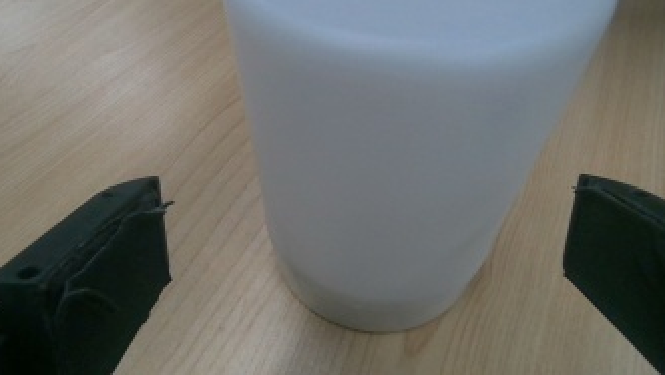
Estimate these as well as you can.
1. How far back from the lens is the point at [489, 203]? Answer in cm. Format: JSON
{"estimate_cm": 10.9}
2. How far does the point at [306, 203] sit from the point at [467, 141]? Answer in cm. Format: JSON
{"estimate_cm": 4.3}
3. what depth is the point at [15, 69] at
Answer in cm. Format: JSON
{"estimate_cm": 25.0}
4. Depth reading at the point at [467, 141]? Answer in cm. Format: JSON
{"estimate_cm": 8.5}
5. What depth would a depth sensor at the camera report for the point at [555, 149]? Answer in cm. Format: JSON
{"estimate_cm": 21.7}
